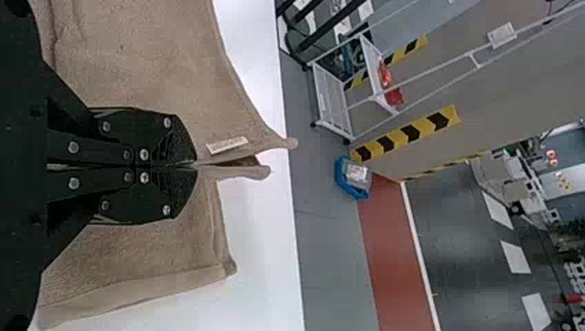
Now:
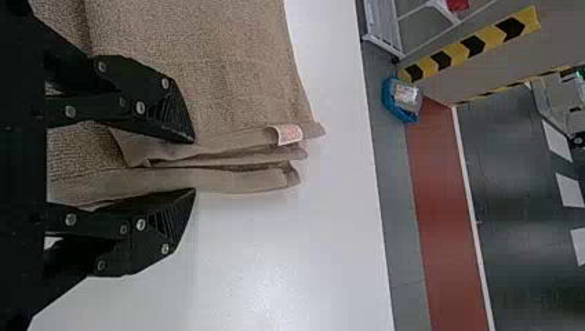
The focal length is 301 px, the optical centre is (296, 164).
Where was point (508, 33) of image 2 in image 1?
[437, 124]
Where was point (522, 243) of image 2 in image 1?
[478, 313]
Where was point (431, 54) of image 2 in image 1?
[376, 138]
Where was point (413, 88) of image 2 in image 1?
[363, 168]
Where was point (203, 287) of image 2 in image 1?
out of view
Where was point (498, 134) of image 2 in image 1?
[445, 206]
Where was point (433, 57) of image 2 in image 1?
[379, 140]
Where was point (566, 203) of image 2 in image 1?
[514, 269]
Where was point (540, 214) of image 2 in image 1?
[491, 282]
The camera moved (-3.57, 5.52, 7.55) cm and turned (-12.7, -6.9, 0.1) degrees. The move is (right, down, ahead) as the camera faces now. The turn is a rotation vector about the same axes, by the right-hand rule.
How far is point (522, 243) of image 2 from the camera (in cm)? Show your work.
Same point in image 1: (478, 313)
Lens distortion: small
Without the rotation = (478, 313) rotated by (12.7, 6.9, -0.1) degrees = (514, 245)
Disparity in x = 514 - 522 = -8 px, too small to triangulate
Depth ≈ 316.6 cm
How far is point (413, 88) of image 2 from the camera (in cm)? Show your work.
Same point in image 1: (363, 168)
Lens distortion: small
Without the rotation = (363, 168) rotated by (12.7, 6.9, -0.1) degrees = (404, 99)
Disparity in y = 99 - 88 = 11 px
Pixels from centre = 99 - 164 = -65 px
Depth = (focal length * move down - pixels from centre * move ahead) / disparity = (301 * 5.52 - (-65) * 7.55) / 11 = (1661.52 - (-490.75)) / 11 = 2152.27 / 11 = 195.7 cm
